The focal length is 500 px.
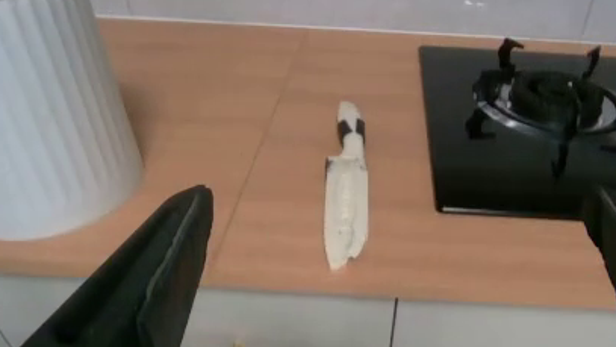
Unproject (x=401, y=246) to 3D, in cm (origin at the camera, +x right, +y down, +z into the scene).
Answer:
(8.7, 6.8, 45.1)

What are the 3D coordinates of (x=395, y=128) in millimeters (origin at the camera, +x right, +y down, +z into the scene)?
(111, -57, 620)

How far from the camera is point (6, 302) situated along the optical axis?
52.1 centimetres

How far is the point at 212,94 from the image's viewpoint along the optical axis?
691 millimetres

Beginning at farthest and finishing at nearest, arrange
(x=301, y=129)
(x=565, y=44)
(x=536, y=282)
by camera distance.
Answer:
(x=565, y=44)
(x=301, y=129)
(x=536, y=282)

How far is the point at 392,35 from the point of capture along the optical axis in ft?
2.963

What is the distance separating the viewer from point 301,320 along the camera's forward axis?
0.483 metres

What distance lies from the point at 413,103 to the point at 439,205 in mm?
224

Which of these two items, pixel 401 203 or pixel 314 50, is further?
pixel 314 50

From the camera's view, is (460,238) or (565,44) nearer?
(460,238)

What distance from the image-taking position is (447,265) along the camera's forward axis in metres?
0.434

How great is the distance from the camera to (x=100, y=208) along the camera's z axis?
1.582 feet

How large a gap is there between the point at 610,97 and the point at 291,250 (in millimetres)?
521

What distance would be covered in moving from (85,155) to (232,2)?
23.09 inches

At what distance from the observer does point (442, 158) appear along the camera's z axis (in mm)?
558

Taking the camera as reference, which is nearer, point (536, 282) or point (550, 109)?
point (536, 282)

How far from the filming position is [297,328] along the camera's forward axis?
494mm

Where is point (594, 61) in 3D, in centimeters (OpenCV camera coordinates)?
(45.5, -18.0, 75.4)

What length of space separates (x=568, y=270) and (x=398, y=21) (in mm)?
628

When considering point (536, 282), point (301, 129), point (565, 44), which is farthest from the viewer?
point (565, 44)

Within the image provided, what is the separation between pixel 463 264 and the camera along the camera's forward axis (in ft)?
1.426

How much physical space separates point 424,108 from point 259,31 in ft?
1.203

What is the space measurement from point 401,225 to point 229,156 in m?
0.213
